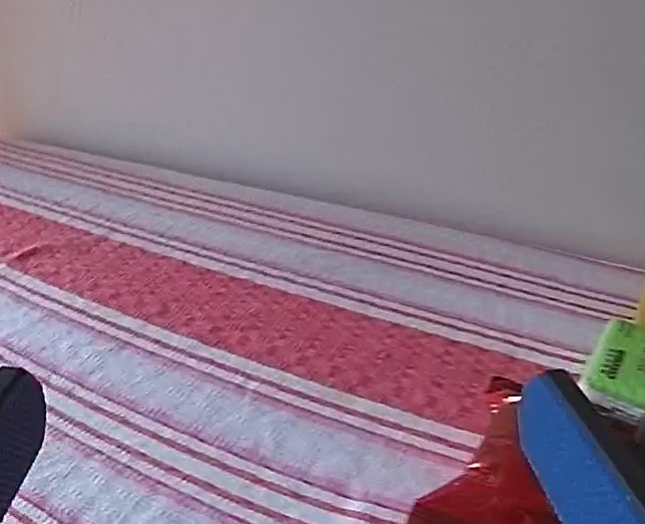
**Point (605, 136) — depth? (Unit: inches)**
about 12.7 inches

**Point (599, 204) — depth? (Unit: inches)**
about 13.5 inches

**Point (446, 289) — depth? (Unit: inches)**
about 12.5 inches

**Point (425, 339) — depth? (Unit: inches)**
about 11.1 inches

**Point (47, 378) — depth? (Unit: inches)**
about 9.3 inches

**Point (545, 459) — depth? (Unit: inches)**
about 3.8 inches

**Let me know the depth of point (61, 227). (Unit: inches)**
about 13.6 inches

**Point (47, 378) and point (425, 339): distance? (Unit: inches)**
about 6.6 inches

